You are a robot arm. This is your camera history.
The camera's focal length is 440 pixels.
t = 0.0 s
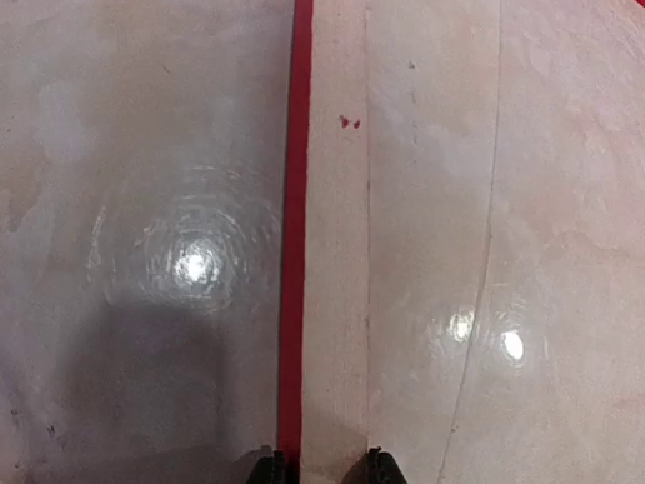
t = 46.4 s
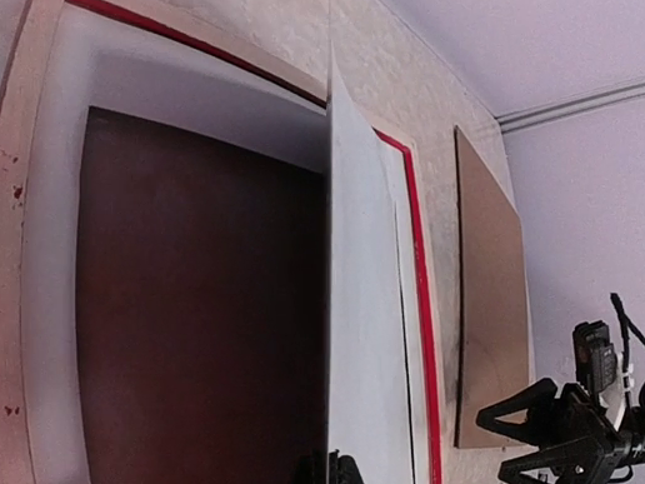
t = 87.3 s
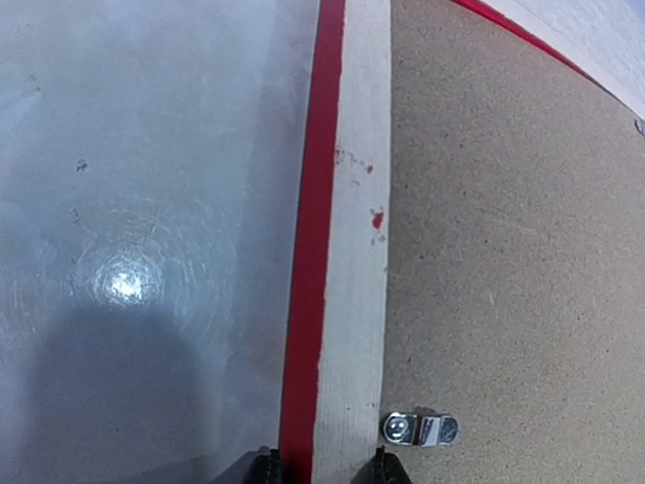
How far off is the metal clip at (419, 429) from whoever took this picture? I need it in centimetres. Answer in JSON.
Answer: {"value_cm": 10.5}
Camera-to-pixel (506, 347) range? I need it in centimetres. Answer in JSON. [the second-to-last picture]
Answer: {"value_cm": 56.8}
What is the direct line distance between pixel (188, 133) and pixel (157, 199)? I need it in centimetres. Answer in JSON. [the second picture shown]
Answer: {"value_cm": 4.3}
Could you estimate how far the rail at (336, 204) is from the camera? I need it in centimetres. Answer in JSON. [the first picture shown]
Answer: {"value_cm": 11.9}
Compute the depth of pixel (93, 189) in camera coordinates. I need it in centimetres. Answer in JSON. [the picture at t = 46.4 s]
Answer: {"value_cm": 17.2}
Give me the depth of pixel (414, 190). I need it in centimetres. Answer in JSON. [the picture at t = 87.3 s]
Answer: {"value_cm": 12.2}
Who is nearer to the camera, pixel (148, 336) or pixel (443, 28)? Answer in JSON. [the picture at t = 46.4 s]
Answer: {"value": "pixel (148, 336)"}
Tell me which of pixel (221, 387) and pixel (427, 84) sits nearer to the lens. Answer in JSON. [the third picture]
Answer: {"value": "pixel (221, 387)"}
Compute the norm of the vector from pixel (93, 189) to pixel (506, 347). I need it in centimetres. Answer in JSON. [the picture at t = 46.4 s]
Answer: {"value_cm": 55.7}
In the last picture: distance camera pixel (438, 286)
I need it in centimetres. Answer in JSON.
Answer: {"value_cm": 11.8}
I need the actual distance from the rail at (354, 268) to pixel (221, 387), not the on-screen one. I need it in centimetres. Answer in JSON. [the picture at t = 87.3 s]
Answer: {"value_cm": 4.0}
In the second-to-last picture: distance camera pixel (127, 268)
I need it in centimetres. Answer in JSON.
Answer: {"value_cm": 18.0}
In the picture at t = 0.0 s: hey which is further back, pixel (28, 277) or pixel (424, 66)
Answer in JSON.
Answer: {"value": "pixel (424, 66)"}
